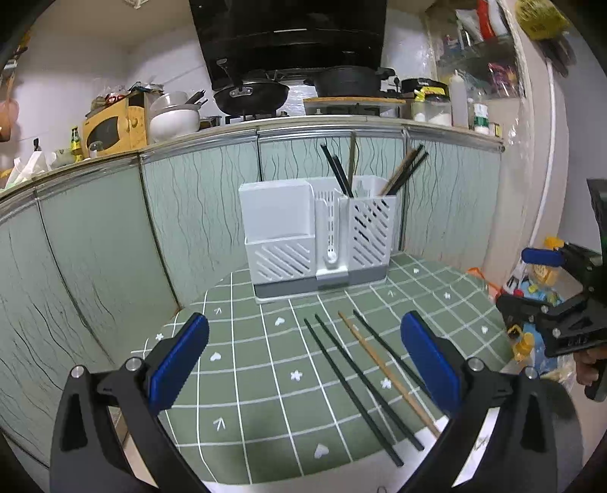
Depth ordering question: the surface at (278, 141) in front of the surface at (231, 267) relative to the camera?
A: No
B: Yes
B

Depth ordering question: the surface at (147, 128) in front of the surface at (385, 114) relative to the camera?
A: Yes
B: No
A

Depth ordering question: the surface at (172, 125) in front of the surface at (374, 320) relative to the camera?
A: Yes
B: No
B

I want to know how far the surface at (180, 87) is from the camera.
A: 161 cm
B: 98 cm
B

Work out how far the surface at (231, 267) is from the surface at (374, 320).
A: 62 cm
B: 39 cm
A

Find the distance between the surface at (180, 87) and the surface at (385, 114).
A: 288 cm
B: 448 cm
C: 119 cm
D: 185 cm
C

